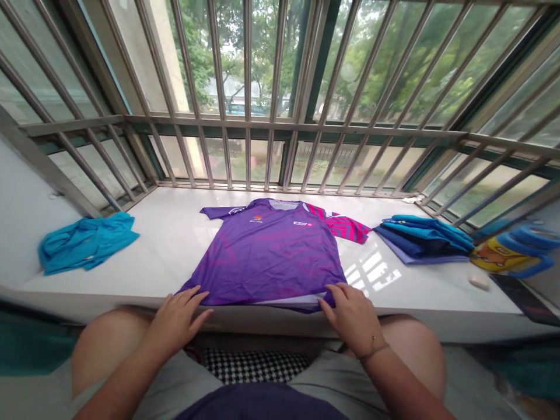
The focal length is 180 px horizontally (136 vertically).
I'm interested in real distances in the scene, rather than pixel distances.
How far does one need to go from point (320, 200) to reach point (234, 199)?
1.557 ft

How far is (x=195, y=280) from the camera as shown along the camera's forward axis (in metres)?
0.513

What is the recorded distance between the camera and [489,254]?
2.190 ft

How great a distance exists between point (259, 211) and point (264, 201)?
88mm

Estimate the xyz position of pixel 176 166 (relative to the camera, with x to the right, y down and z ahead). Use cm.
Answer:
(-130.8, -72.8, 215.7)

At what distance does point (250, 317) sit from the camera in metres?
0.711

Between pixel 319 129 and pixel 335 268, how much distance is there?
2.317 feet

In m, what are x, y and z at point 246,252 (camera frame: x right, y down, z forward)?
(-0.120, 0.194, 0.625)

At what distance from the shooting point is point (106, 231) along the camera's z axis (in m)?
0.604

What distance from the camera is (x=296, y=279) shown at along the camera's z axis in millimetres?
561

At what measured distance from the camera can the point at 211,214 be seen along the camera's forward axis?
2.558ft

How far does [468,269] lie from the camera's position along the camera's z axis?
677 mm

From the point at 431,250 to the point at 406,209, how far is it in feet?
1.352

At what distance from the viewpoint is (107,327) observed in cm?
41.6

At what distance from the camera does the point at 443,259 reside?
694mm

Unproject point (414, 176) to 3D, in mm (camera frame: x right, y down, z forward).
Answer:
(723, -244, 1031)
